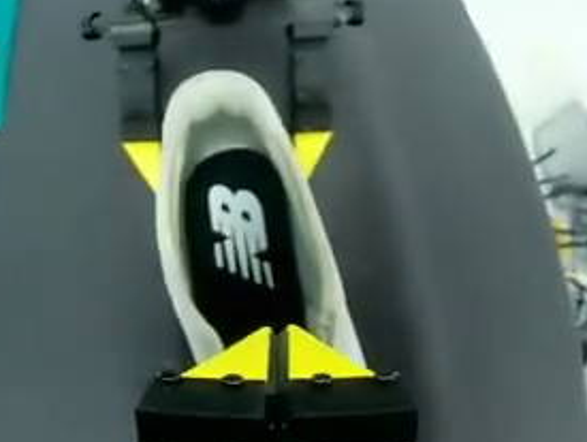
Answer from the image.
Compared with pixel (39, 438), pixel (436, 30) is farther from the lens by 11 cm.
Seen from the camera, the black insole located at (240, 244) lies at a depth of 24 cm.
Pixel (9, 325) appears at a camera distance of 25 cm.
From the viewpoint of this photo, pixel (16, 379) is 24 cm away.
